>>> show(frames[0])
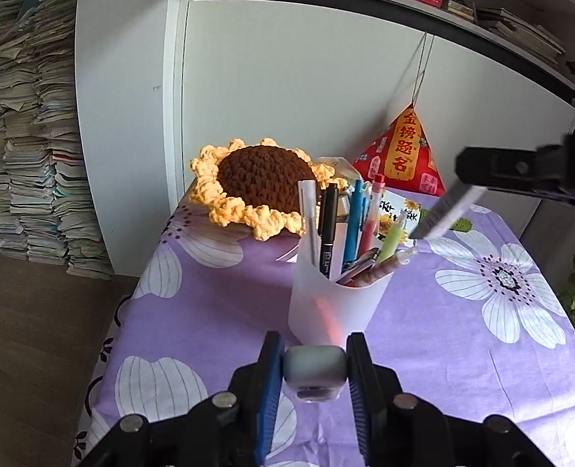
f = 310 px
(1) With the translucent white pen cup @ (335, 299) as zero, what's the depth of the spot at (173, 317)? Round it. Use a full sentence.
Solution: The spot at (173, 317) is farther from the camera than the translucent white pen cup @ (335, 299) by 6 cm.
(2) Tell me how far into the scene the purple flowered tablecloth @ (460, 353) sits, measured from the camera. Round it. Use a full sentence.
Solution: From where the picture was taken, the purple flowered tablecloth @ (460, 353) is about 27 cm away.
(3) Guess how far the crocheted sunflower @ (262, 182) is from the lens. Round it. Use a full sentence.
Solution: The distance between the lens and the crocheted sunflower @ (262, 182) is 35 cm.
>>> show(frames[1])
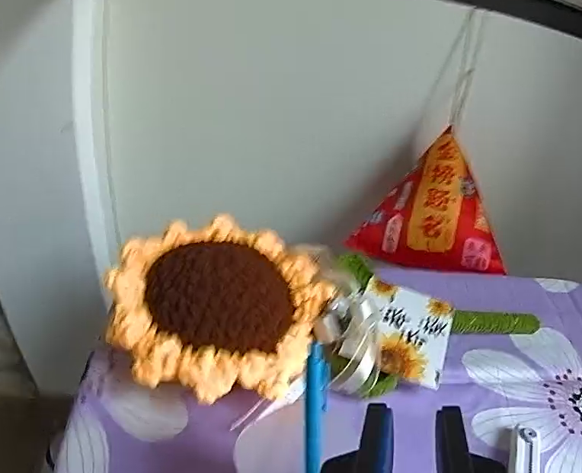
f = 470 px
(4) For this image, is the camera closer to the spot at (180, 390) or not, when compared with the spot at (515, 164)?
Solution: yes
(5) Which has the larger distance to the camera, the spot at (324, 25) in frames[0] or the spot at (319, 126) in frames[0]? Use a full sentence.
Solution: Given the spot at (324, 25) in frames[0] and the spot at (319, 126) in frames[0], the farther one from the lens is the spot at (319, 126) in frames[0].
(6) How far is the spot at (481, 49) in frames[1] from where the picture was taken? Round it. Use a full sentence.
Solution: Relative to the camera, the spot at (481, 49) in frames[1] sits at a depth of 58 cm.
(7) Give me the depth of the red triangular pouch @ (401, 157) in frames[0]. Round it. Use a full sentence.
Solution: The red triangular pouch @ (401, 157) in frames[0] sits 57 cm from the camera.
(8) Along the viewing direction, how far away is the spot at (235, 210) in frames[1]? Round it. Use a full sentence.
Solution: The spot at (235, 210) in frames[1] lies at roughly 73 cm from the camera.
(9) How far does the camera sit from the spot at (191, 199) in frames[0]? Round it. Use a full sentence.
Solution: The spot at (191, 199) in frames[0] is at a depth of 36 cm.
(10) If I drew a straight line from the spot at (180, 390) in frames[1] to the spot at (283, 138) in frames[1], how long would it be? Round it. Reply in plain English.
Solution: Straight-line distance, the spot at (180, 390) in frames[1] to the spot at (283, 138) in frames[1]: 40 cm.
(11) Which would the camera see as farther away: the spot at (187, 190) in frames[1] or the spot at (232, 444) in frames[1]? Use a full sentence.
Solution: Checking the spot at (187, 190) in frames[1] against the spot at (232, 444) in frames[1], the farther from the camera turns out to be the spot at (187, 190) in frames[1].
